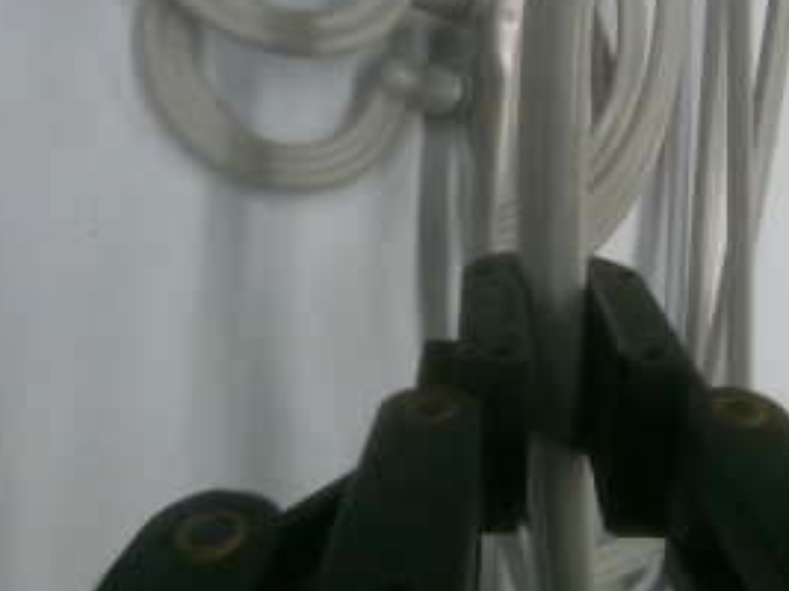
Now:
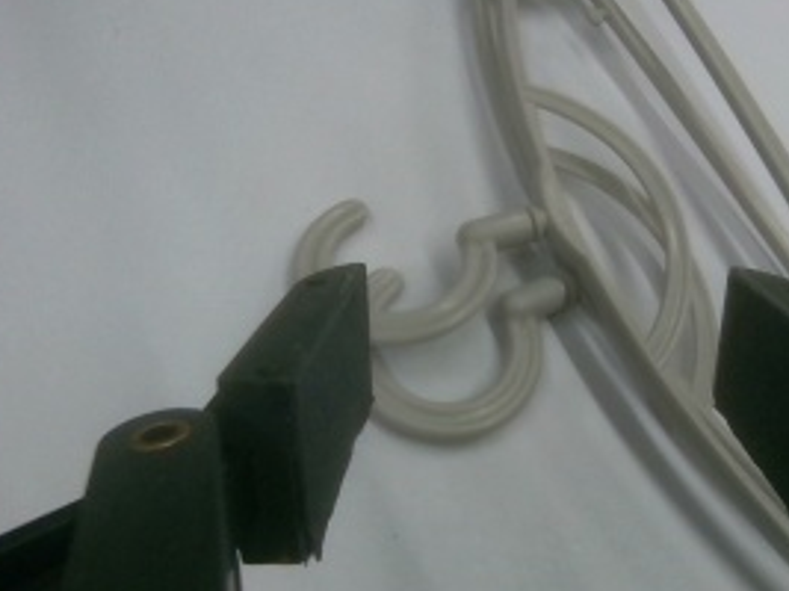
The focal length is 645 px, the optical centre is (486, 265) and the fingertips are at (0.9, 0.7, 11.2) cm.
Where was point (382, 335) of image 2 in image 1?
[218, 13]
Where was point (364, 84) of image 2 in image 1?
out of view
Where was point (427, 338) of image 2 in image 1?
[271, 48]
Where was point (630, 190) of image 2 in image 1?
[601, 34]
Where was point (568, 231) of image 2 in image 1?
[504, 34]
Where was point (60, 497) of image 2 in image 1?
out of view
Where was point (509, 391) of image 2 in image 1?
[329, 160]
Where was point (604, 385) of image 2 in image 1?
[436, 213]
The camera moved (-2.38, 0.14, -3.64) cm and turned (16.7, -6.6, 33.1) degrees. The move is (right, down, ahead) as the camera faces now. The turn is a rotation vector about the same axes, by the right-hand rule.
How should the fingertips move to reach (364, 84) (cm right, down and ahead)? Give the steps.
In image 1: out of view, so can't triangulate
Depth by eye ≈ 25.8 cm
Right of the camera = (x - centre x) · depth / focal length = (364 - 486) · 25.8 / 645 = -4.9 cm
Down from the camera = (y - centre y) · depth / focal length = (84 - 265) · 25.8 / 645 = -7.2 cm
Offset = (right, down, depth) - fingertips = (-4.9, -7.2, 25.8) - (0.9, 0.7, 11.2) = (-5.8, -7.9, 14.6) cm
Between the fingers? no
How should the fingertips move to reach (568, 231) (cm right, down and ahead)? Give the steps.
In image 1: (504, 34)
Lens distortion: small
Corrected for the turn = (504, 34) rotated by (-16.7, 6.6, -33.1) degrees = (501, 227)
Disparity in x = 501 - 568 = -67 px
Pixels from centre = 501 - 486 = 15 px
Depth = (focal length · move right - pixels from centre · move ahead) / disparity = (645 · (-2.38) - 15 · (-3.64)) / (-67) = (-1535.1 - (-54.6)) / (-67) = -1480.5 / (-67) = 22.1 cm
Right of the camera = (x - centre x) · depth / focal length = (568 - 486) · 22.1 / 645 = 2.8 cm
Down from the camera = (y - centre y) · depth / focal length = (231 - 265) · 22.1 / 645 = -1.2 cm
Offset = (right, down, depth) - fingertips = (2.8, -1.2, 22.1) - (0.9, 0.7, 11.2) = (1.9, -1.9, 10.9) cm
Between the fingers? no
